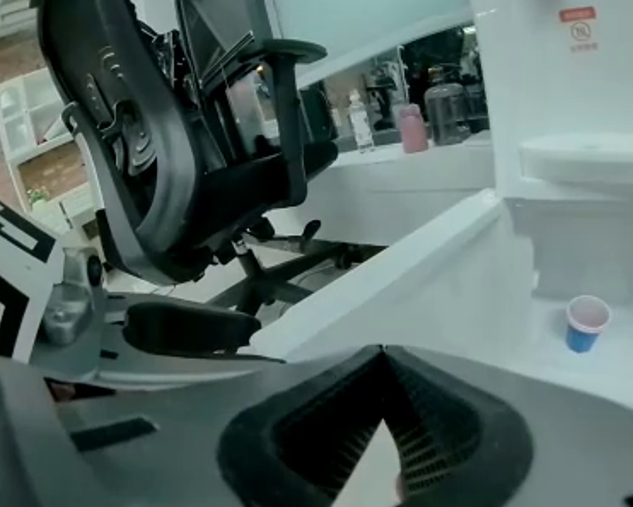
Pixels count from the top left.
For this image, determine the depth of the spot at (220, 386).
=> 8.6 cm
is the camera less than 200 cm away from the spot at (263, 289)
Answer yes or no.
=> yes
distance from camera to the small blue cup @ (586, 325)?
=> 26.8 cm
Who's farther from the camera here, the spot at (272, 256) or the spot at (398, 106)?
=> the spot at (272, 256)
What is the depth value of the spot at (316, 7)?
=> 83.3 cm
